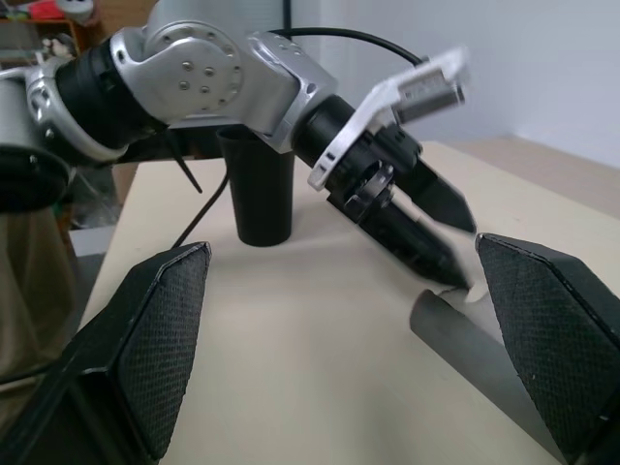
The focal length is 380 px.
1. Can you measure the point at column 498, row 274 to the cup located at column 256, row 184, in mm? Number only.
284
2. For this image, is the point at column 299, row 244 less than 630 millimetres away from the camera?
yes
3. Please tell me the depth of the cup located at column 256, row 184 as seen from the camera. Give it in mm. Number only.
355
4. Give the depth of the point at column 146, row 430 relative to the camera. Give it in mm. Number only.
63
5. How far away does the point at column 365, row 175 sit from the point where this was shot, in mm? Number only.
225
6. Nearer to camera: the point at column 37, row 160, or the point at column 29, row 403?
point at column 29, row 403
